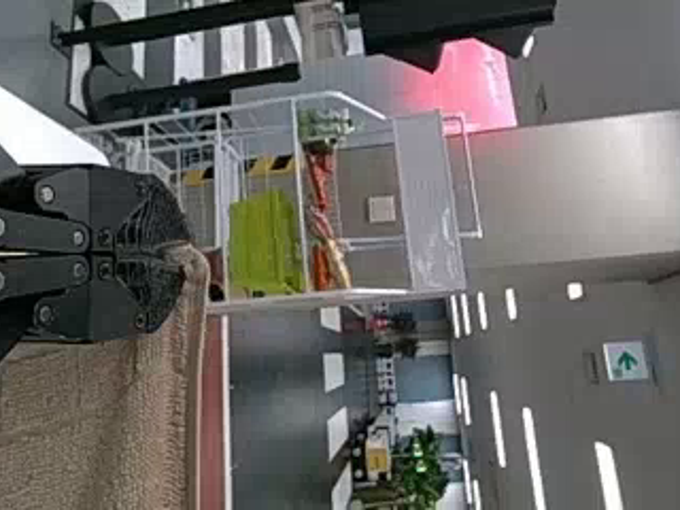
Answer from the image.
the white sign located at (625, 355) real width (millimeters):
222
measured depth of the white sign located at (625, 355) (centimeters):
277
